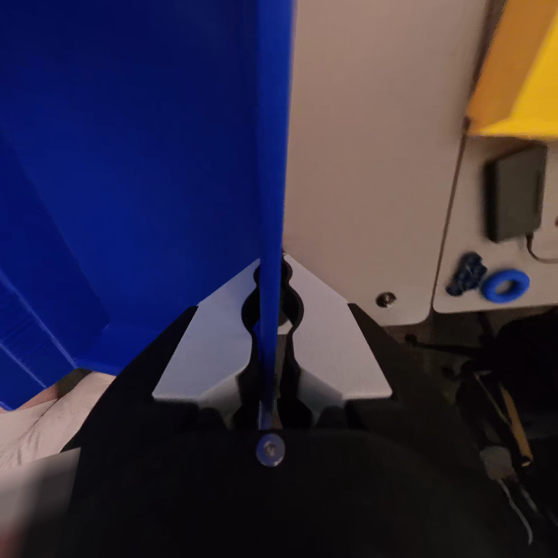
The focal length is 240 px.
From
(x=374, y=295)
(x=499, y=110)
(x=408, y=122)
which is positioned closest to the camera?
(x=499, y=110)

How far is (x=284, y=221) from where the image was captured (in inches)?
14.82

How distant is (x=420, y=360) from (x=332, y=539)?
174.1 cm

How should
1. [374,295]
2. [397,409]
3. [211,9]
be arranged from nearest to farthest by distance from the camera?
[397,409], [211,9], [374,295]

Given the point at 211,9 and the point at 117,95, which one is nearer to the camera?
the point at 211,9

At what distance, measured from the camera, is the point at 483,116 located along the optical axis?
0.282m

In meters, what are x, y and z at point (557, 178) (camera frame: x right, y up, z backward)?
(0.392, 0.140, -0.351)

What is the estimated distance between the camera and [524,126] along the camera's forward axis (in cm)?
28.5

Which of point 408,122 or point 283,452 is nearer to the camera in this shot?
point 283,452

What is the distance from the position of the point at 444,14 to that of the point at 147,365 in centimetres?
40.4

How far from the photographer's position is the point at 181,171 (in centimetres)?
15.1

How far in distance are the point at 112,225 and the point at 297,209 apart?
247 mm

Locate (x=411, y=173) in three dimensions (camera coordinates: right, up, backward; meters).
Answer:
(0.178, 0.142, -0.332)

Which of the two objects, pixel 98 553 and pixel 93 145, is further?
pixel 93 145

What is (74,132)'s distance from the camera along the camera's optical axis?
14.9 cm

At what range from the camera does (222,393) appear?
0.067 meters

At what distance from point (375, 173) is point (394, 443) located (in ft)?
1.149

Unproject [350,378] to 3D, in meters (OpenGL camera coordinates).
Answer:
(0.020, -0.028, -0.069)

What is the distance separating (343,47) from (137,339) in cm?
38.1

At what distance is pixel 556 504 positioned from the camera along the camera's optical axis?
69.2cm

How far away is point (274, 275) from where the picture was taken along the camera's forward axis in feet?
0.259

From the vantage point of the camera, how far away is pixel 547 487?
710 mm

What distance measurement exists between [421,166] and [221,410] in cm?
37.9
